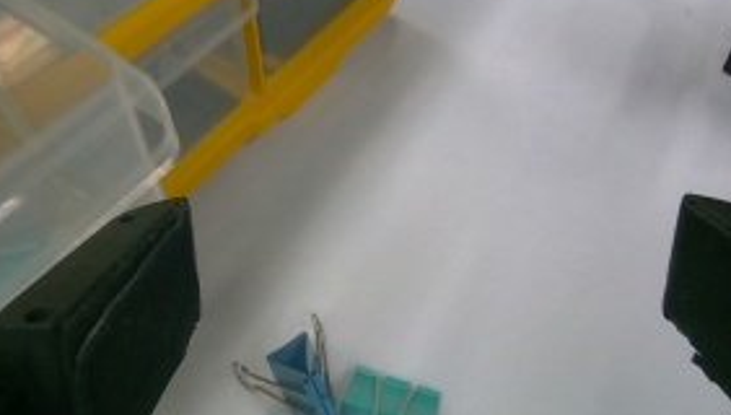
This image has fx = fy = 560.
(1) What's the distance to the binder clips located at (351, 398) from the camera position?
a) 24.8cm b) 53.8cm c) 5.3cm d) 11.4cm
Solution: a
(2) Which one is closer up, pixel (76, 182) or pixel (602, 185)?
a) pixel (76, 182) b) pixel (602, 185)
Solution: a
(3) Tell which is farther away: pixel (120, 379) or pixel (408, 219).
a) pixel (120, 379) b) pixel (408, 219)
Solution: b
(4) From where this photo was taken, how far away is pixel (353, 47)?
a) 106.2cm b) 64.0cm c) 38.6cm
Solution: c
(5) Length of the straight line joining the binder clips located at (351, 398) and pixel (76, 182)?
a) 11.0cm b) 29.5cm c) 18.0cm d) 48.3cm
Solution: c
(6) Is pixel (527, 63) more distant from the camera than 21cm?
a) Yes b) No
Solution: a
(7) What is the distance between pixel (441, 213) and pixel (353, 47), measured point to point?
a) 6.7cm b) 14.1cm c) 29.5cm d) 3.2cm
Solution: b
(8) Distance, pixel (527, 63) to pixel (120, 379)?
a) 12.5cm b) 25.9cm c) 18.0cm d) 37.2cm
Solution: d
